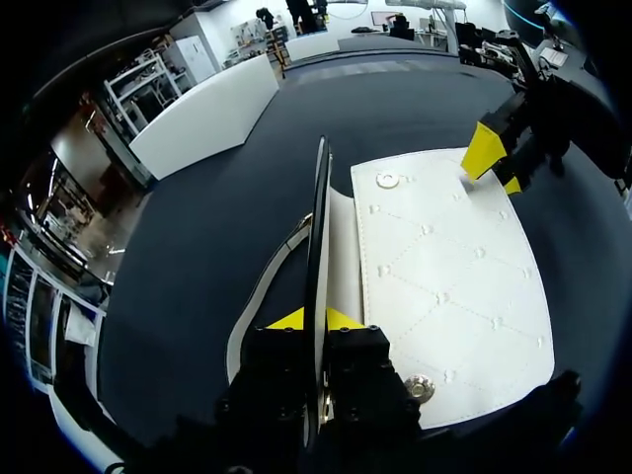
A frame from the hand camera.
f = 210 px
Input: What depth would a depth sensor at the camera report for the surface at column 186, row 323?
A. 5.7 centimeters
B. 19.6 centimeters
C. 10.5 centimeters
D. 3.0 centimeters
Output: B
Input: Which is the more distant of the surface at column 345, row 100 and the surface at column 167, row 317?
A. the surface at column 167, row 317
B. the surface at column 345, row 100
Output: B
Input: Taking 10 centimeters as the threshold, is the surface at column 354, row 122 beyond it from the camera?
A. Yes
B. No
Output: A
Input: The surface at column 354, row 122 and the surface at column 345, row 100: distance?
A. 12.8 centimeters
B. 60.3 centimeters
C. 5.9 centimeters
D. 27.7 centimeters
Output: A
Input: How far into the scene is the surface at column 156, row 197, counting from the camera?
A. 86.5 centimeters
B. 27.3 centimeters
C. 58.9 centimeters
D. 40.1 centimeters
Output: D
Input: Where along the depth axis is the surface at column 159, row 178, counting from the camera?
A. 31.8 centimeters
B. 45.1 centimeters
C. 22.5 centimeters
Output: B
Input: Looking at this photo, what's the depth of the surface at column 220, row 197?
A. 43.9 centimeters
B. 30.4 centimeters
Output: B
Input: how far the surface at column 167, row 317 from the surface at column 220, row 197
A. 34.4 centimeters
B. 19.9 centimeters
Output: B
